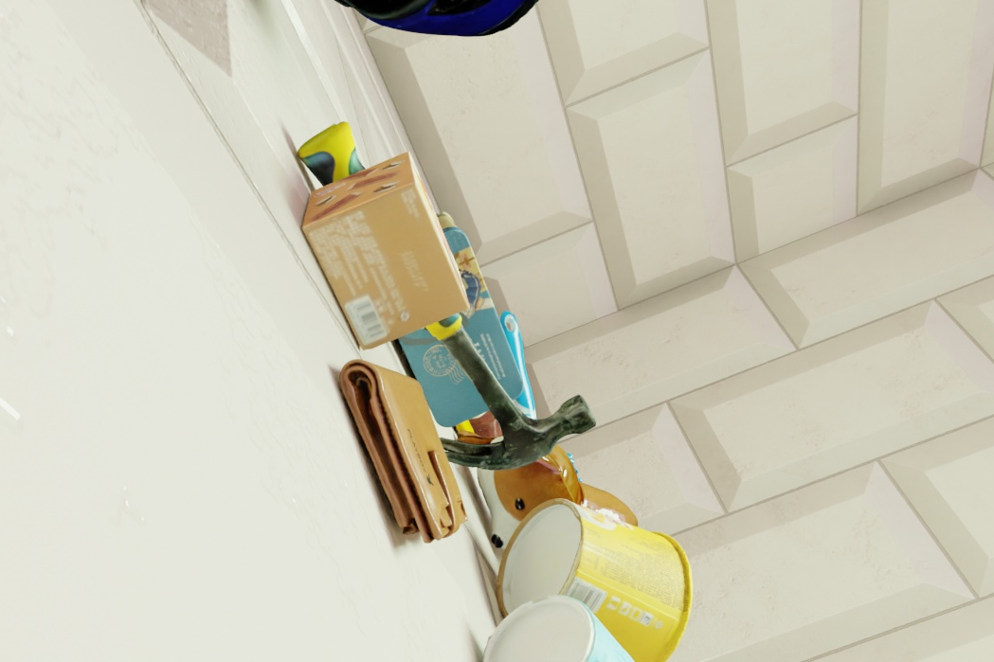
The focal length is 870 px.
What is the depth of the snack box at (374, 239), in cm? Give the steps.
Edges: (347, 176), (411, 332)
Actual span ≈ 11.4 cm
Span in pixels = √((411 - 347)² + (332 - 176)²) = 169 px
Depth = focal length × actual span / span in pixels = 870 × 11.4 / 169 = 58.7 cm
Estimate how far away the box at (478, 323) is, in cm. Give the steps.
Edges: (444, 229), (522, 394)
Actual span ≈ 15.6 cm
Span in pixels = √((522 - 444)² + (394 - 229)²) = 183 px
Depth = focal length × actual span / span in pixels = 870 × 15.6 / 183 = 74.2 cm
